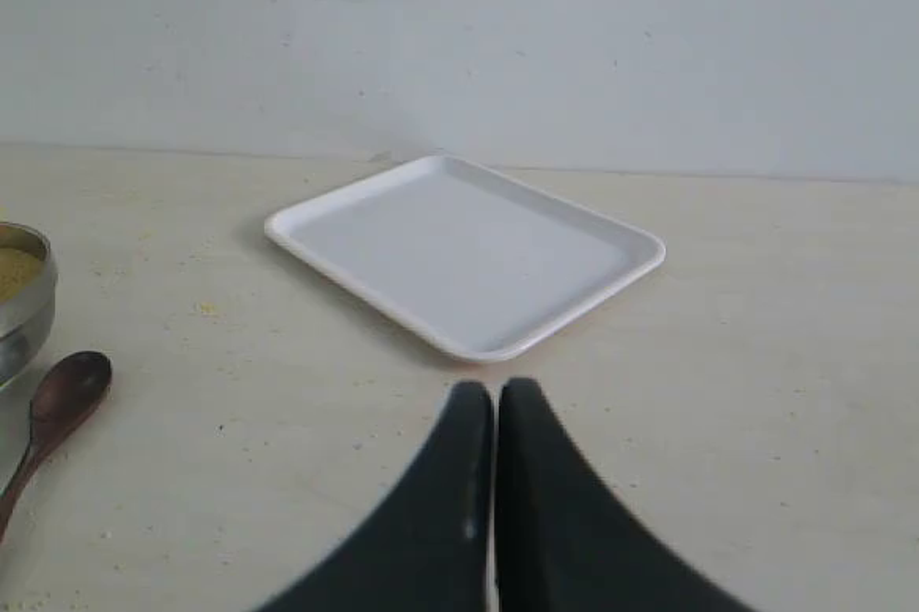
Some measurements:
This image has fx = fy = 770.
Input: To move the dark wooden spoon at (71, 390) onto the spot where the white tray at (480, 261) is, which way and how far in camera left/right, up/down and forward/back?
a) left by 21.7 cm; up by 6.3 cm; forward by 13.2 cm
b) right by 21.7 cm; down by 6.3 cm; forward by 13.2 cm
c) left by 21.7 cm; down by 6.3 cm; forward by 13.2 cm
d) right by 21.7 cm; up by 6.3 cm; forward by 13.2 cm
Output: d) right by 21.7 cm; up by 6.3 cm; forward by 13.2 cm
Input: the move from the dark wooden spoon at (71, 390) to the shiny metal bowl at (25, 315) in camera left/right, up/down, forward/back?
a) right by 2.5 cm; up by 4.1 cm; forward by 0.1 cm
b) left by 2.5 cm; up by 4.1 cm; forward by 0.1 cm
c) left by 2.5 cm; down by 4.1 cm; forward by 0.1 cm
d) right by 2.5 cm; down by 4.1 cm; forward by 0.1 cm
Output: b) left by 2.5 cm; up by 4.1 cm; forward by 0.1 cm
